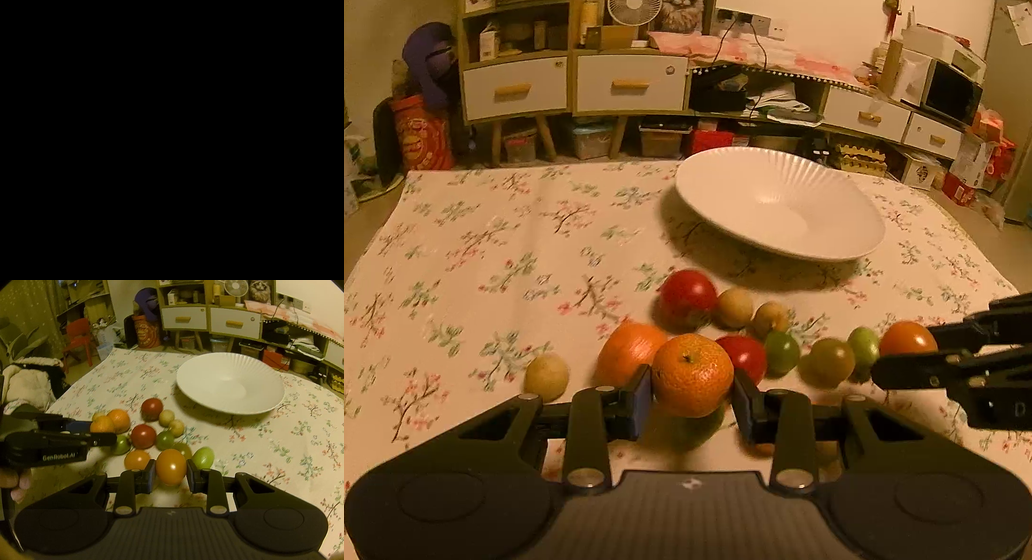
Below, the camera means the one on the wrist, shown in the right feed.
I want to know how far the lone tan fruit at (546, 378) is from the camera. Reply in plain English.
The camera is separated from the lone tan fruit at (546, 378) by 17.9 cm.
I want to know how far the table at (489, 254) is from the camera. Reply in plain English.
The camera is separated from the table at (489, 254) by 27.1 cm.
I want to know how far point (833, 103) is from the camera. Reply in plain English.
The camera is separated from point (833, 103) by 117.8 cm.
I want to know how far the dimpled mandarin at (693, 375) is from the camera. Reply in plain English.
The camera is separated from the dimpled mandarin at (693, 375) by 13.5 cm.
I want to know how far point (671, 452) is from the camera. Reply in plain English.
The camera is separated from point (671, 452) by 17.5 cm.
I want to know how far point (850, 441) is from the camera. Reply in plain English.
The camera is separated from point (850, 441) by 7.3 cm.
